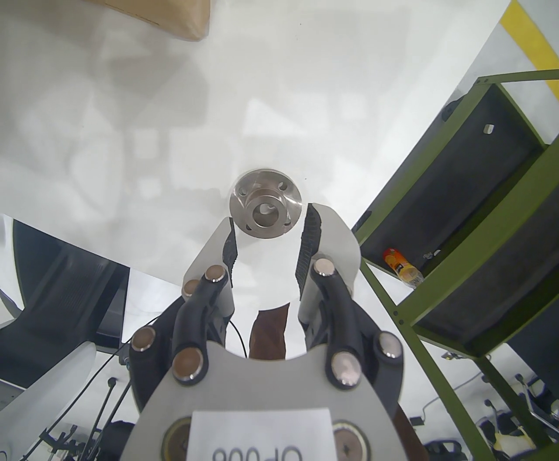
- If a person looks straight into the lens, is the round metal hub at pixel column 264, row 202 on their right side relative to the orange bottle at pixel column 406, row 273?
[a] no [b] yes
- [b]
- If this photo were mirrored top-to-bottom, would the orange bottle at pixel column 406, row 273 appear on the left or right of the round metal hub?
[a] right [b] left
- [a]
